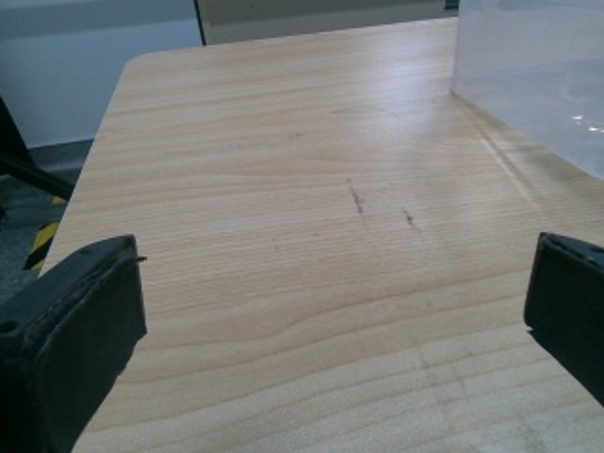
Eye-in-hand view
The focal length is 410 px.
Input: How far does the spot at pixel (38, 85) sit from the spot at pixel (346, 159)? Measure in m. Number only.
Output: 1.083
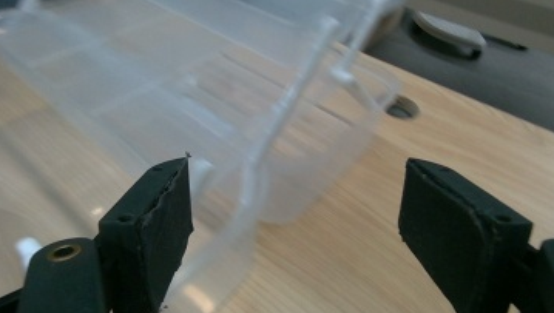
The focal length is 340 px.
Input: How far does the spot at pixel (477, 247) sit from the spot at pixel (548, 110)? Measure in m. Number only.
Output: 1.297
